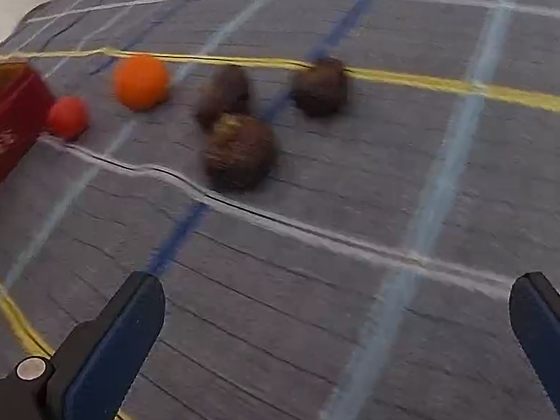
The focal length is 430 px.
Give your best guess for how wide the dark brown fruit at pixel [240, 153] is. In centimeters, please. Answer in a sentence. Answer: To fit around the dark brown fruit at pixel [240, 153], the fingers should spread 3.5cm.
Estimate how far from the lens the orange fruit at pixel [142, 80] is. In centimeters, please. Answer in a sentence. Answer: Looking through the camera, the orange fruit at pixel [142, 80] is about 26.0cm away.
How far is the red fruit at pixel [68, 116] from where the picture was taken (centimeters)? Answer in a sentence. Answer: The red fruit at pixel [68, 116] has a depth from the camera of 26.1cm.
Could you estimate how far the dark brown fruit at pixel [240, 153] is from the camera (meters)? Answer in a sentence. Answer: The depth of the dark brown fruit at pixel [240, 153] is 0.196m.
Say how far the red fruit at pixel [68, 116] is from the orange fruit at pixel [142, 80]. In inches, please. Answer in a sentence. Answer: The red fruit at pixel [68, 116] and the orange fruit at pixel [142, 80] are 2.6in apart.
